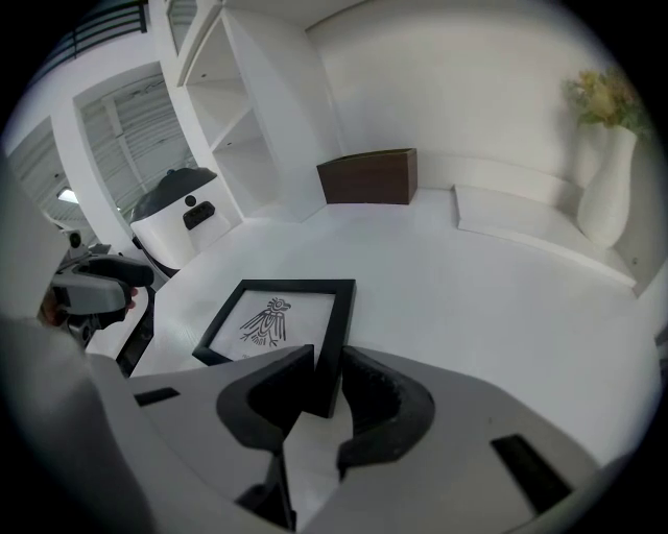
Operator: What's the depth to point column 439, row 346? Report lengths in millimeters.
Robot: Approx. 100 mm
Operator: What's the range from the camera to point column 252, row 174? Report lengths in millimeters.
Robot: Approx. 448 mm
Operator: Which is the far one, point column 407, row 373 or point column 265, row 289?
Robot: Point column 265, row 289
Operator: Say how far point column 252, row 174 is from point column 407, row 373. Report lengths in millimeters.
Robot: Approx. 610 mm
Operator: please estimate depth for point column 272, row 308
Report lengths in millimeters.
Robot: Approx. 151 mm
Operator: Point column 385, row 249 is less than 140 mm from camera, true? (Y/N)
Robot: N
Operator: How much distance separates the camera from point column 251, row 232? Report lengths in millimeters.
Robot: Approx. 387 mm
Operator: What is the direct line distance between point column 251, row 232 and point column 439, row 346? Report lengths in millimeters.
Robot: Approx. 441 mm
